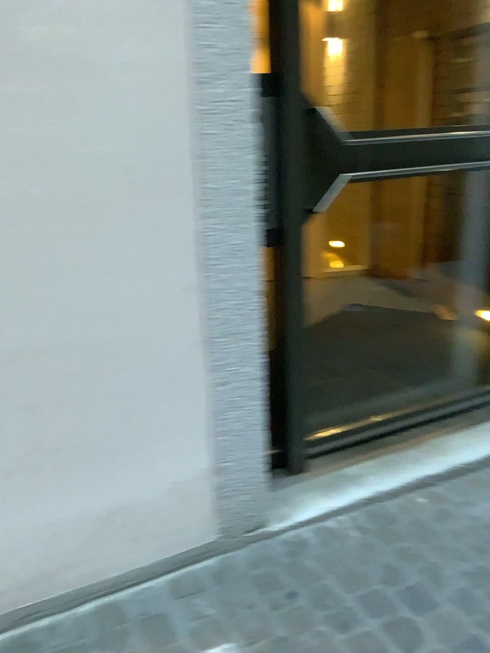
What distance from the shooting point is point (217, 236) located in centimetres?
149

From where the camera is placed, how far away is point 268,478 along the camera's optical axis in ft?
6.61

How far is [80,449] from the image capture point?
1.48 meters

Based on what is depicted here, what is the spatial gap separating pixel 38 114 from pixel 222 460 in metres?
0.99

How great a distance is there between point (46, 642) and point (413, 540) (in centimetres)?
106

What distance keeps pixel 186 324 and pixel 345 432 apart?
1.07 meters

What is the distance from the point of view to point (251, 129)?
145 centimetres

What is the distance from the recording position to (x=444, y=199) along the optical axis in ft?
13.1

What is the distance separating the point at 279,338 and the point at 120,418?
647mm

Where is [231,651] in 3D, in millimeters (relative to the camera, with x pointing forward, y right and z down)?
(1459, -33, 780)

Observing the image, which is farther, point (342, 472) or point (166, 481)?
point (342, 472)

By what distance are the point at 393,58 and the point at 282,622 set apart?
13.7 ft

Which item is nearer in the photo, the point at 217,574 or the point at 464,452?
the point at 217,574

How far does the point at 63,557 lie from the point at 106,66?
1.18 m

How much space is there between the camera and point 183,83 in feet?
4.43

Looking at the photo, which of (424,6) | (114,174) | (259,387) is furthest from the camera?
(424,6)

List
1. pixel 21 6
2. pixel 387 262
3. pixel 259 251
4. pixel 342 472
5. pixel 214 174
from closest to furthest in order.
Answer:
pixel 21 6, pixel 214 174, pixel 259 251, pixel 342 472, pixel 387 262

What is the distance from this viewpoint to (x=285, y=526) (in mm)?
1857

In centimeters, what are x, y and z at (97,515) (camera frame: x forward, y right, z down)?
(155, -38, 48)

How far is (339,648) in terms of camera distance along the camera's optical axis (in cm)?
146

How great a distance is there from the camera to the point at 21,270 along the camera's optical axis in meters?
1.31

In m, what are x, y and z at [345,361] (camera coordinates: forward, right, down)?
(3.13, 0.52, 0.18)

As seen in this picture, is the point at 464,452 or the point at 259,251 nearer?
the point at 259,251
